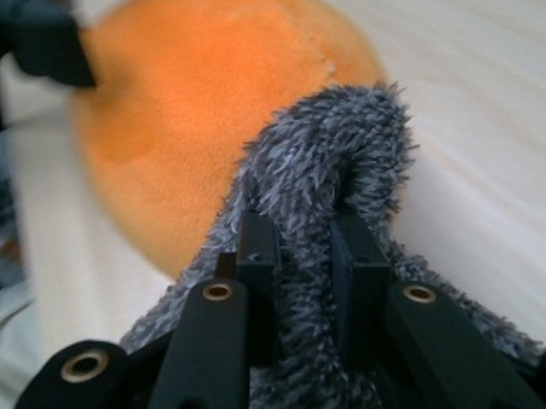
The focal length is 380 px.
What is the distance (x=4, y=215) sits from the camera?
120.9cm

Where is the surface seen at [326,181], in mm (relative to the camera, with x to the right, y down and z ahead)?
(13, -6, 93)

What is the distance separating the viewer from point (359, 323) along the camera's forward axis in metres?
0.073

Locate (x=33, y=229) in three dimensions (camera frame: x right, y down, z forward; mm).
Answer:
(-146, 15, 224)

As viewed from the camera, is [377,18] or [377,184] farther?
[377,18]

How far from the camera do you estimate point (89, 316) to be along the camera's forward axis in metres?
0.183

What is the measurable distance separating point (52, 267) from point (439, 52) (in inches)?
10.18

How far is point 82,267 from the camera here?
20.1cm

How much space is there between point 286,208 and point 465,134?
0.481 feet

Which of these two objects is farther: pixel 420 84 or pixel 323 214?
pixel 420 84

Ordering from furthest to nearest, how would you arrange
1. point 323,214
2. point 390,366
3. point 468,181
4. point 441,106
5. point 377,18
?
point 377,18
point 441,106
point 468,181
point 323,214
point 390,366

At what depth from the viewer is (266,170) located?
0.305ft

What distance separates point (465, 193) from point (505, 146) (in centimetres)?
3.4

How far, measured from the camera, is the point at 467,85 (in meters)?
0.212

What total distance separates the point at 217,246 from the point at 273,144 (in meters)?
0.029

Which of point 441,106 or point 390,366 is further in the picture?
point 441,106

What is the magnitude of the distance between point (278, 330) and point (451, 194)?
13.3 centimetres

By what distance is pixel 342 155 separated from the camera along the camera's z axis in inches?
3.78

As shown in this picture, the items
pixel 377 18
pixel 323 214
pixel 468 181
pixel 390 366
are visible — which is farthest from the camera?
pixel 377 18

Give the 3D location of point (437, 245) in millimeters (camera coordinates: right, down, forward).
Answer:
(72, 18, 166)

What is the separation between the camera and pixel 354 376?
78 millimetres

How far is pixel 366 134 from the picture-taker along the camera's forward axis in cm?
10.0
